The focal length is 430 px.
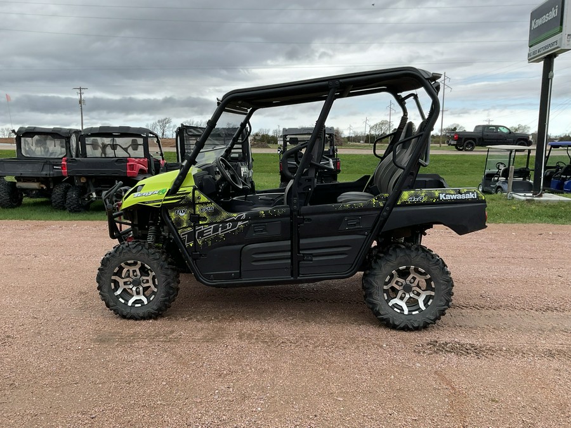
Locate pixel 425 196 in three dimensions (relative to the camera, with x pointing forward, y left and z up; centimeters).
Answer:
(364, -118, 15)

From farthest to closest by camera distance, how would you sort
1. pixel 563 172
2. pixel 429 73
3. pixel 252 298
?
pixel 563 172
pixel 252 298
pixel 429 73

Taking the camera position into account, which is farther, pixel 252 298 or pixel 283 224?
pixel 252 298

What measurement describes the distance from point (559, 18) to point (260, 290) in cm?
1112

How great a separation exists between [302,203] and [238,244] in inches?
25.8

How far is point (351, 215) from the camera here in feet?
11.9

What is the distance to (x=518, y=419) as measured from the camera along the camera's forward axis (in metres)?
2.52

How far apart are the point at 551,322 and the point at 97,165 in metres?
8.84

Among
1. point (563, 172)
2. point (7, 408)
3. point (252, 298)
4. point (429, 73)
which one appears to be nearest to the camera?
point (7, 408)

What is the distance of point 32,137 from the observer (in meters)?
11.0

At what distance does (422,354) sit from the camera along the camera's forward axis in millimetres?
3273

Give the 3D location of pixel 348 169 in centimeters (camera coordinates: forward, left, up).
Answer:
(2456, -360, 253)

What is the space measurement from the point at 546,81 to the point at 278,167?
1493 centimetres

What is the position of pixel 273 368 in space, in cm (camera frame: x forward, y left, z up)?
(308, 8, -111)

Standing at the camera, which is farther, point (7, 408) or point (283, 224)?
point (283, 224)

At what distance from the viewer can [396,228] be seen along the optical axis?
3715 mm

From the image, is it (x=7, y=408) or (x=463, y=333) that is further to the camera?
(x=463, y=333)

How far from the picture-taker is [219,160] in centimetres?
437

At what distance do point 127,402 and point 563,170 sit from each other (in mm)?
14876

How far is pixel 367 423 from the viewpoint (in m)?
2.50

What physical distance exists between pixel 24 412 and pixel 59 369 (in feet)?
1.59

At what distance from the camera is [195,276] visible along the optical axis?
3805 mm

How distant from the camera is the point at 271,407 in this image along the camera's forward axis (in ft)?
8.72
